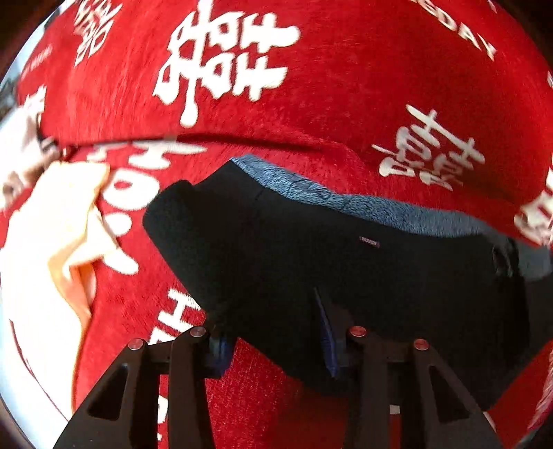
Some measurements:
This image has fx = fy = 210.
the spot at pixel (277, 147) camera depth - 278 millimetres
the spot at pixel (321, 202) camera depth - 182 millimetres
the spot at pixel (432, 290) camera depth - 150 millimetres
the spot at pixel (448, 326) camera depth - 131 millimetres
